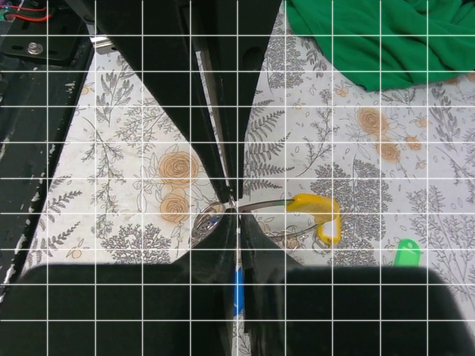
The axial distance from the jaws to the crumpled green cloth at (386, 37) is 0.287 metres.
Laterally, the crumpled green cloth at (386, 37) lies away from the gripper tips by 0.182 metres to the right.
